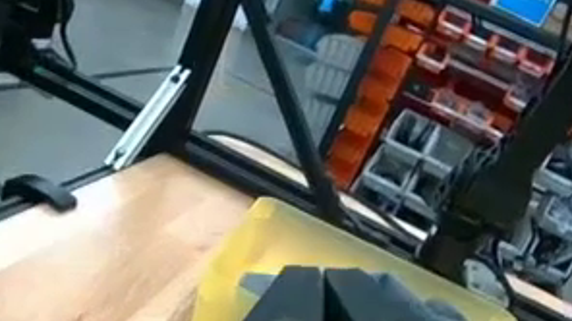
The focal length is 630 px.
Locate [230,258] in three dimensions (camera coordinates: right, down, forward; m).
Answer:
(-0.044, 0.077, 0.493)

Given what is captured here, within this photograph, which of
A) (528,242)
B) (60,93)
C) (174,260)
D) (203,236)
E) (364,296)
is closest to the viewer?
(364,296)

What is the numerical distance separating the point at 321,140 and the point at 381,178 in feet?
1.09

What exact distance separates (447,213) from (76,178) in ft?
1.28

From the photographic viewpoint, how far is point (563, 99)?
0.59m

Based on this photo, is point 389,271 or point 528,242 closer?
point 389,271

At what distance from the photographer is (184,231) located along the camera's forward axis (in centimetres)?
57.6

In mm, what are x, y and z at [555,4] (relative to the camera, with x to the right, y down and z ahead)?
(795, -459, 1897)

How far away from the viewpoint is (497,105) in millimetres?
2032

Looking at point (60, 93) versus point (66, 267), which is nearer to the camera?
point (66, 267)

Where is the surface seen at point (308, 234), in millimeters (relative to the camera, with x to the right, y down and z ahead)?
(20, 68, 572)

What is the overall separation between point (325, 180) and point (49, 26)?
1.239 feet

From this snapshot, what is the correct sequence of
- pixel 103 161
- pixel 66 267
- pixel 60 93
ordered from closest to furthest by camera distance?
1. pixel 66 267
2. pixel 103 161
3. pixel 60 93

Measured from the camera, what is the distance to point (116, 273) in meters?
0.47

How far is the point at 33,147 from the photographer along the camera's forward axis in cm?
214.8

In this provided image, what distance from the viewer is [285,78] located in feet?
2.25

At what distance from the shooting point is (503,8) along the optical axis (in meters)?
1.93

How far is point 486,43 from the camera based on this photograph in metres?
1.92

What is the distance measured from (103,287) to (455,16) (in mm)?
1742

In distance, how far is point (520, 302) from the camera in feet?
2.31

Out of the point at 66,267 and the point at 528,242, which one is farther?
the point at 528,242

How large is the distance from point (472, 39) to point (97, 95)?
1462 mm

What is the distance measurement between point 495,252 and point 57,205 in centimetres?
47.5
